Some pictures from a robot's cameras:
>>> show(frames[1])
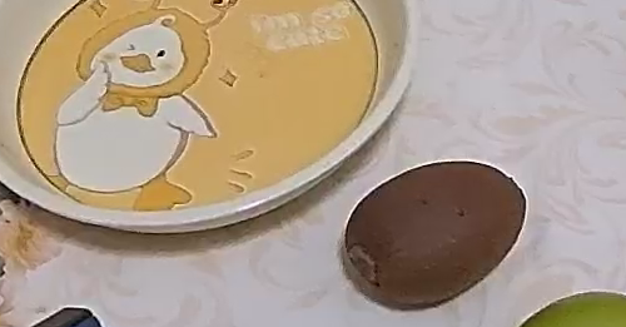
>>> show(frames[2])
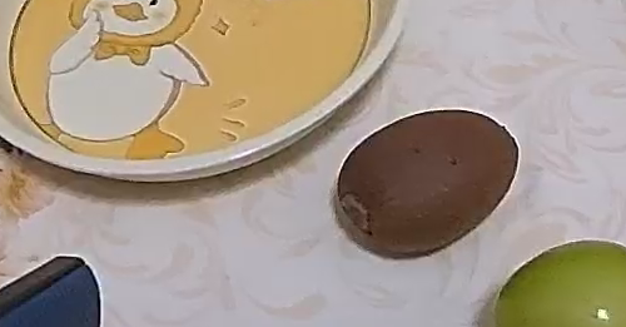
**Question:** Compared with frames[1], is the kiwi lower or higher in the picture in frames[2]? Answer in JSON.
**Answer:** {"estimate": "higher"}

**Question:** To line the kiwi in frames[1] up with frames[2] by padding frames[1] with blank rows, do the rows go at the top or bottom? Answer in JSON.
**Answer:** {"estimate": "bottom"}

